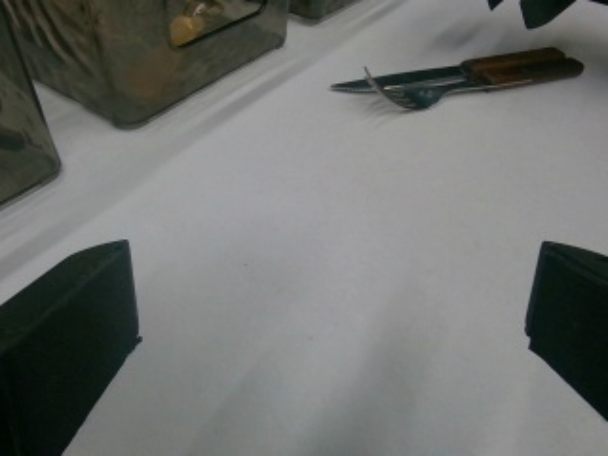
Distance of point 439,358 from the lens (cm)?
Close to 15.1cm.
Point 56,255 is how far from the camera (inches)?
Its depth is about 6.2in.
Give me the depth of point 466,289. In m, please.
That's 0.174m.
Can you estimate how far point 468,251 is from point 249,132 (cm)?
Roughly 12.7cm in a straight line.
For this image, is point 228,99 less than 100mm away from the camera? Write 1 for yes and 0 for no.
0
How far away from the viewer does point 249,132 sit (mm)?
Depth: 225mm.
